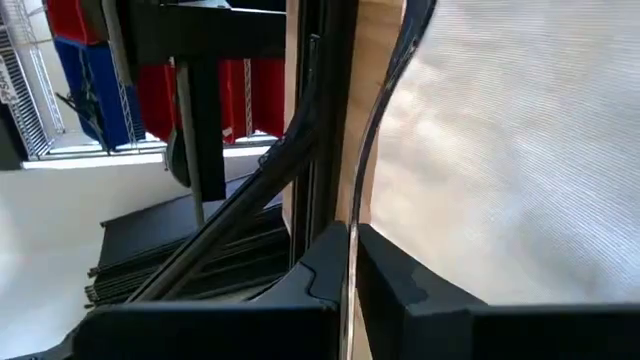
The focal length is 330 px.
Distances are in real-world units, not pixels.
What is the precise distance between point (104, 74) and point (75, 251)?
1880 mm

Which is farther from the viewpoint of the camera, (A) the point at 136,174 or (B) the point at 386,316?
(A) the point at 136,174

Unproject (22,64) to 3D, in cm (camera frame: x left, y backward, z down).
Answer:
(181.7, -196.3, -71.8)

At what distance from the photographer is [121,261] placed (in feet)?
8.041

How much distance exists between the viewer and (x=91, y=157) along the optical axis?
2817 mm

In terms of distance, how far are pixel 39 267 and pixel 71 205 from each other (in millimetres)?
561

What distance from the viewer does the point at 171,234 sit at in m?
2.616

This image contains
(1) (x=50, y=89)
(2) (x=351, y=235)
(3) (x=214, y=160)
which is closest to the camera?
(2) (x=351, y=235)

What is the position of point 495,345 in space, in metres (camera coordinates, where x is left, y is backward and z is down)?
(-0.019, -0.035, 0.018)

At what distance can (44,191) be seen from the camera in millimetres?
2733

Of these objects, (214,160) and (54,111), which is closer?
(214,160)

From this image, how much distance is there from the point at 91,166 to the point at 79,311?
1.194 metres

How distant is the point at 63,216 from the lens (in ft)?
9.277

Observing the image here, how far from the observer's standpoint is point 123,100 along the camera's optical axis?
2017 millimetres

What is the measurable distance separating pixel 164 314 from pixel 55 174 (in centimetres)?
350.9

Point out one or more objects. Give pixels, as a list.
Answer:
- thin silver utensil (372, 130)

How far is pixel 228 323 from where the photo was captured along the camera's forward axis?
0.111 feet

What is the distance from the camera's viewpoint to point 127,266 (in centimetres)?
248.1
